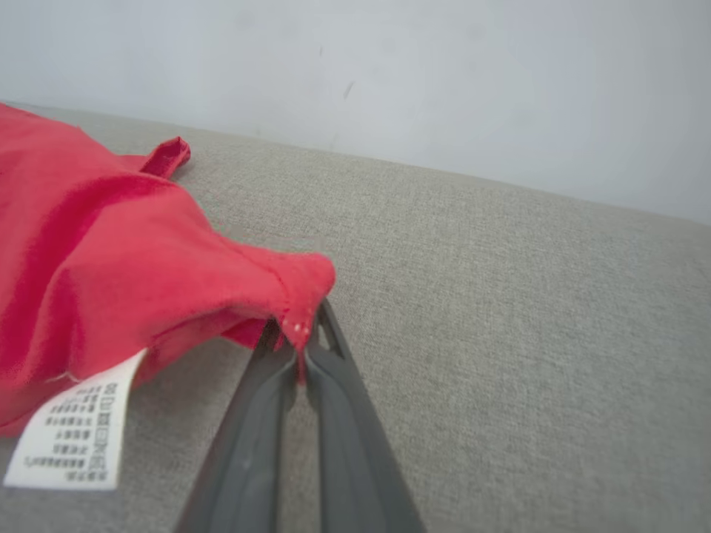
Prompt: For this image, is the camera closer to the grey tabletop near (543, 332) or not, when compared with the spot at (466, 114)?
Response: yep

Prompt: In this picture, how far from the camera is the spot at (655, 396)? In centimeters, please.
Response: Estimated at 15.3 centimeters.

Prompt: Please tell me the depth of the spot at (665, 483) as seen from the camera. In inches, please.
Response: The depth is 5.0 inches.

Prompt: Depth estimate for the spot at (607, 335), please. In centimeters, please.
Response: The depth is 17.5 centimeters.

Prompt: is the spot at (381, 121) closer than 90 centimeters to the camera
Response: yep

